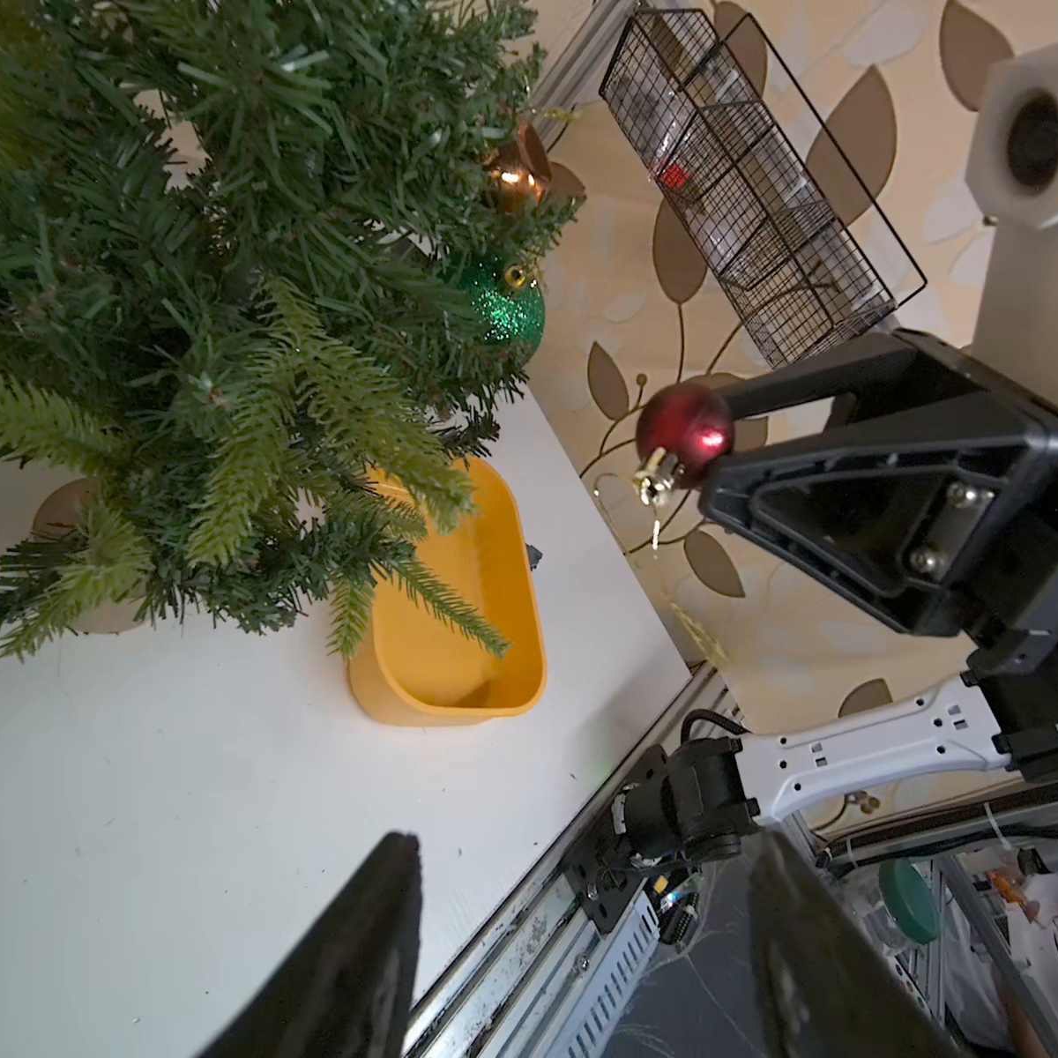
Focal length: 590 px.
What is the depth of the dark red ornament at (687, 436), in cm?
15.9
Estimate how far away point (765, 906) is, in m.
0.085
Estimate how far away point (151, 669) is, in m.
0.364
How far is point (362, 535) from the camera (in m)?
0.261
